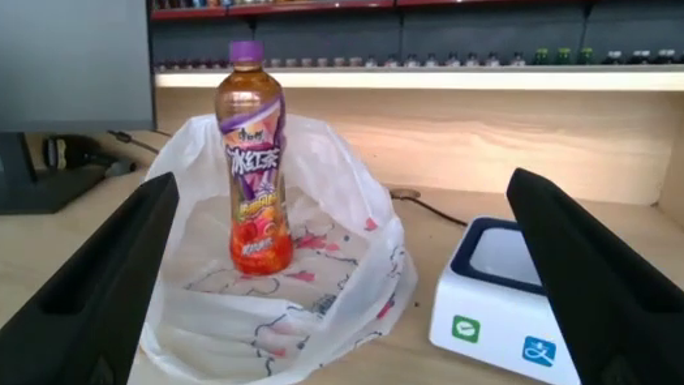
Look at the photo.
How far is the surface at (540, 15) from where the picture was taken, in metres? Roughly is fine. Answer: The camera is 1.81 metres from the surface at (540, 15).
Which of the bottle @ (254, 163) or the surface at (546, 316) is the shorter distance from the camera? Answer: Should be the surface at (546, 316).
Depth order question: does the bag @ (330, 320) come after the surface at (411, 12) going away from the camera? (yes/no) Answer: No.
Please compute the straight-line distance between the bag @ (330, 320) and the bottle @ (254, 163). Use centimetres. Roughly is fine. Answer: Best guess: 15 centimetres.
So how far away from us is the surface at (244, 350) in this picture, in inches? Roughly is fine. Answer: About 12 inches from the camera.
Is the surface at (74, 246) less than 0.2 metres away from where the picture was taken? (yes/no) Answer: No.
